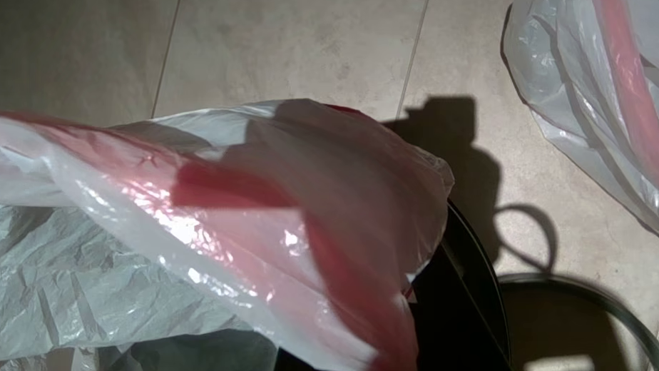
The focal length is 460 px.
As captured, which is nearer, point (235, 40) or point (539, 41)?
point (539, 41)

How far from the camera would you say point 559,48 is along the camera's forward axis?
369 millimetres

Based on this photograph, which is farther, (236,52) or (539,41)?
(236,52)

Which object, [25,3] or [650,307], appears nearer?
[650,307]

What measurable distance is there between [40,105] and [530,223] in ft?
2.06

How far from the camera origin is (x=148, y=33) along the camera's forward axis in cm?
56.6

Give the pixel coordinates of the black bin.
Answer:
(470,291)

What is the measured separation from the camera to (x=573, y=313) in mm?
470

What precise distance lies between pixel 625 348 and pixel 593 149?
202 mm

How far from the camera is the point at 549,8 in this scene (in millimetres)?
372

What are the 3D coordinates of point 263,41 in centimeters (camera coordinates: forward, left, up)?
(52.7, 7.7, 16.7)

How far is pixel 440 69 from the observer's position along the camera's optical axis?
49.0 cm

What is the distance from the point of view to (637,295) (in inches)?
18.01

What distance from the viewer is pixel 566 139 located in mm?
463

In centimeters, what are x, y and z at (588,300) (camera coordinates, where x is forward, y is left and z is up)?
(46.6, -26.2, -11.6)

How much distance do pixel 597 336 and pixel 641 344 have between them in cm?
4.0

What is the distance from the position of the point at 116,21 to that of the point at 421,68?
391 millimetres

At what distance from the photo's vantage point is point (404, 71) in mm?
496
